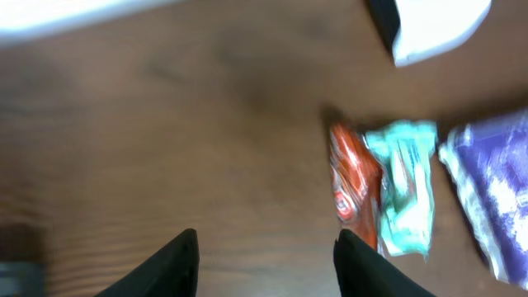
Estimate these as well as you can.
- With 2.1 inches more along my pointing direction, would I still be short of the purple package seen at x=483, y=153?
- yes
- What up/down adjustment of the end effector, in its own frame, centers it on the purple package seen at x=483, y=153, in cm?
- down: 2.8 centimeters
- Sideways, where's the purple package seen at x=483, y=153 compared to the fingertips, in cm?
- right: 18.1 centimeters
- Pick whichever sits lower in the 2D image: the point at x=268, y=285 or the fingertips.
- the point at x=268, y=285
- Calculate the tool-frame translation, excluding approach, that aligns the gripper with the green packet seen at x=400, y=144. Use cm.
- right: 12.1 centimeters, then down: 2.9 centimeters
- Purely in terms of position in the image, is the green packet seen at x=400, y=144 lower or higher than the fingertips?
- higher
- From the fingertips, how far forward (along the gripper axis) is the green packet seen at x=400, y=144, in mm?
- approx. 146 millimeters
